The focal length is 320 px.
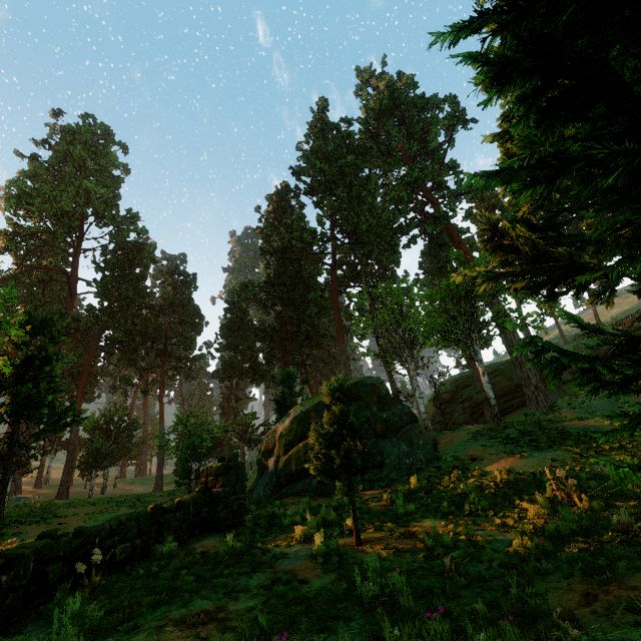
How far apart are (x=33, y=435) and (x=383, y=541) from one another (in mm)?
20763

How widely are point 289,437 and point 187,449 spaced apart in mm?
8567

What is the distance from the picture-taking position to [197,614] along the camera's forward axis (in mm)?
4441

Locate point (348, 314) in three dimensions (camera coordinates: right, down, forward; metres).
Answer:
(3.54, -0.71, 41.22)

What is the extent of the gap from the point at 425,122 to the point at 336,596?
51157 millimetres

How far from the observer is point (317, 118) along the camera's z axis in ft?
140

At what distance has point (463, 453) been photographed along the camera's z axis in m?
13.8

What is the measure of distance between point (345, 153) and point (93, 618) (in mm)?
42827

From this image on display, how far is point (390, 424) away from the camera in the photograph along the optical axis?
49.6 feet

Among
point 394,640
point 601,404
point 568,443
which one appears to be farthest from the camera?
point 601,404

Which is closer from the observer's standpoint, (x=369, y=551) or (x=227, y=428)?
(x=369, y=551)

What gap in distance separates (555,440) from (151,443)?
67.7m

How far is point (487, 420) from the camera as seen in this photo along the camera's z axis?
38188 mm

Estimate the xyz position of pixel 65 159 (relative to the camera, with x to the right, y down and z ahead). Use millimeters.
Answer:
(-36957, -23307, 46469)

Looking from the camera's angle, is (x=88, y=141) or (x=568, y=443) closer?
(x=568, y=443)

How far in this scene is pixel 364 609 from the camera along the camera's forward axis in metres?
4.05

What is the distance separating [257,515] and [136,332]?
112 feet

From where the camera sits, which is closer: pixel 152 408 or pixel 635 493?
pixel 635 493

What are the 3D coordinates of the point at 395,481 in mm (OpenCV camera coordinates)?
(1630, 3511, 7000)

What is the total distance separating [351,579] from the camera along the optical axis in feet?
16.0

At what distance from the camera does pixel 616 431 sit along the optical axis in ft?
5.44

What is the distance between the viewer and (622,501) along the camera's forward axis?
669cm

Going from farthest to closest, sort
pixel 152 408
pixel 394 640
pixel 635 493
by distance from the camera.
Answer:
pixel 152 408 > pixel 635 493 > pixel 394 640
